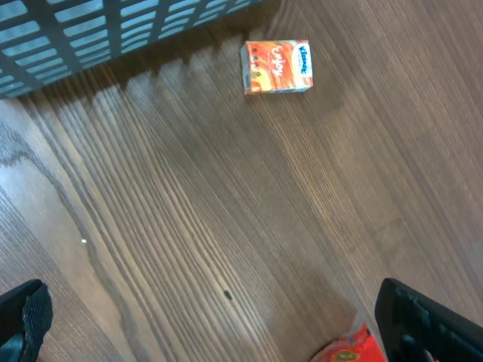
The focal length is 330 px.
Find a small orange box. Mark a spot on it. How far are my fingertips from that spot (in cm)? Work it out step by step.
Where the fingertips would meet: pixel (210, 297), depth ≈ 9.5 cm
Small orange box: pixel (277, 60), depth ≈ 34.6 cm
Forward = object depth - fingertip depth = 34.6 - 9.5 = 25.1 cm
Right of the fingertips ≈ 6.8 cm
Down from the fingertips ≈ -16.2 cm
Total distance = √(forward² + right² + down²) = √(25.1² + 6.8² + (-16.2)²) = 30.6 cm
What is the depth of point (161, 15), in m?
0.236
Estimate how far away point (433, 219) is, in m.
0.427
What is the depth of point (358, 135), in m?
0.401
